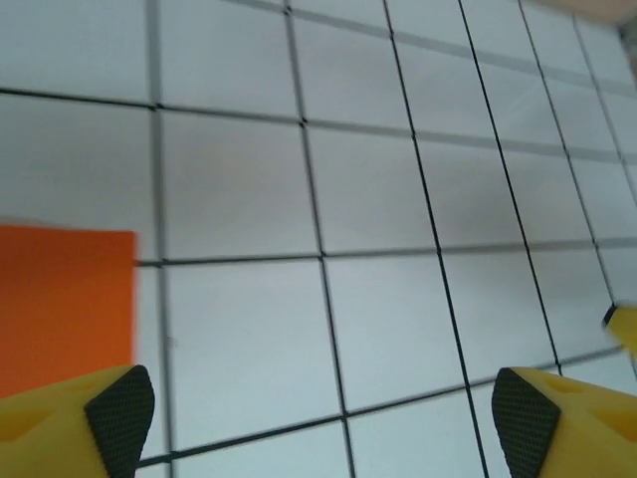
1. Please say whether the thin orange-red paper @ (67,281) lies to the right of the robot's hand. Yes or no?
No.
2. How far forward is the thin orange-red paper, measured from the fingertips along where the gripper points? Reply in plain English.
Still 100 millimetres.
